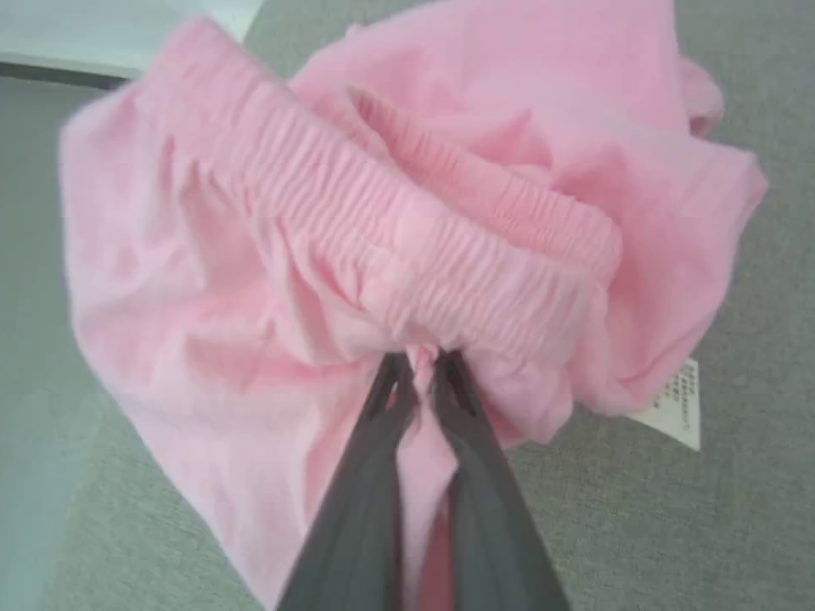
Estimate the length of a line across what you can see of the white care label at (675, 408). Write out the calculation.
Actual span ~ 3.3 cm
Opposite edges: (663, 433), (698, 363)
Span in pixels = sqrt((698 - 663)**2 + (433 - 363)**2) = 78 px
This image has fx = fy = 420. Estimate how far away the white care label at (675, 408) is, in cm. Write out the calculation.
Distance from the camera = focal length * actual span / span in pixels = 420 * 3.3 / 78 = 17.8 cm
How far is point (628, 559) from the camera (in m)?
0.152
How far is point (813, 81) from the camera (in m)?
0.242
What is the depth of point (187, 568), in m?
0.178
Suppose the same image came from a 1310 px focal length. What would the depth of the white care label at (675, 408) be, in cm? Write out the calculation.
Distance from the camera = focal length * actual span / span in pixels = 1310 * 3.3 / 78 = 55.4 cm
